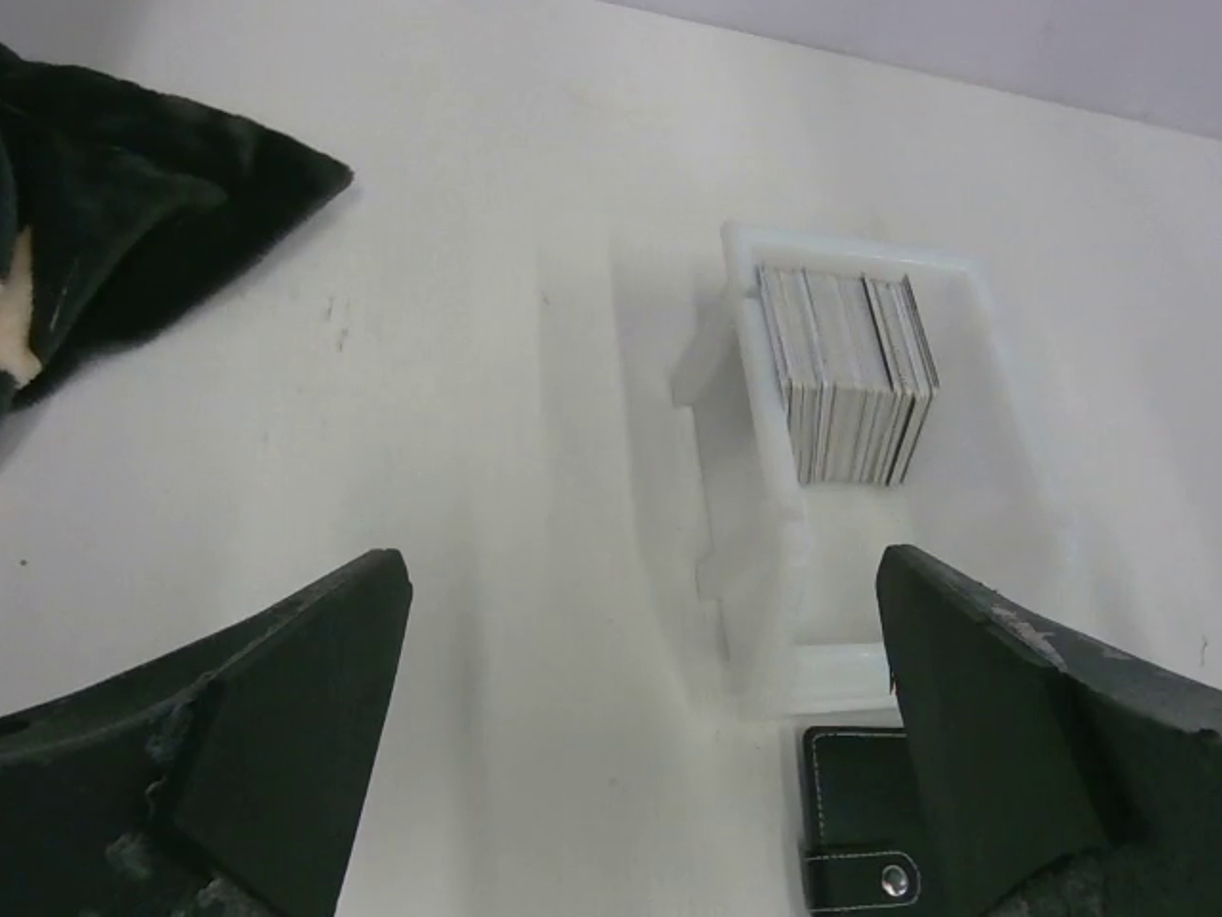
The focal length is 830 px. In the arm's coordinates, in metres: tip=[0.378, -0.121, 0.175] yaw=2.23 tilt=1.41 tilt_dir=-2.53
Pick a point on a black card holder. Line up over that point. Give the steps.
Black card holder: pixel (867, 864)
Where the gripper would land: (510, 741)
Gap right in the image ~ 0.125 m
Gap up in the image ~ -0.039 m
Image right, in the arm's axes = (cos(yaw), sin(yaw)) = (cos(2.23), sin(2.23)) = (-0.612, 0.790)
Image up, in the arm's axes = (-sin(yaw), cos(yaw)) = (-0.790, -0.612)
Move = gap right * image right + gap up * image up = 0.125 * (-0.612, 0.790) + (-0.039) * (-0.790, -0.612) = (-0.046, 0.123) m
Target = tip + move = (0.378, -0.121) + (-0.046, 0.123) = (0.332, 0.002) m
Length of the move = sqrt((-0.046)**2 + 0.123**2) = 0.131 m
Lined up already (within 0.02 m)? 0.131 >= 0.02, so no
